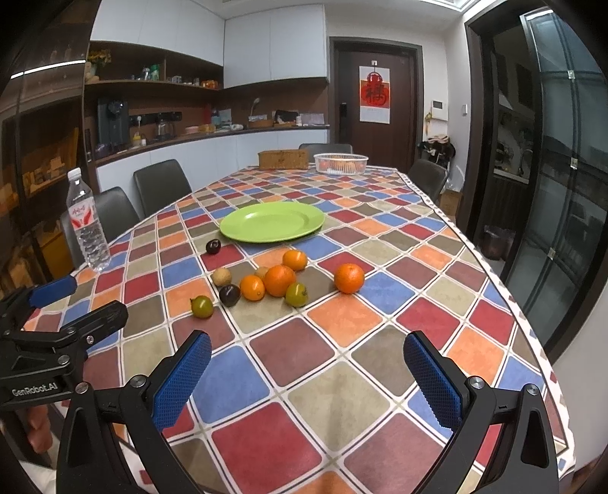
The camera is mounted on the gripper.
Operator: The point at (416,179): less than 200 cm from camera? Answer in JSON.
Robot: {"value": true}
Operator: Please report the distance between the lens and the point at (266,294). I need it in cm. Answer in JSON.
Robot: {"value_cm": 30.3}
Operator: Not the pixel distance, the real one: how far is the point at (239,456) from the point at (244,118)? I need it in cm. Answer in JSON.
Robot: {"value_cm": 270.9}
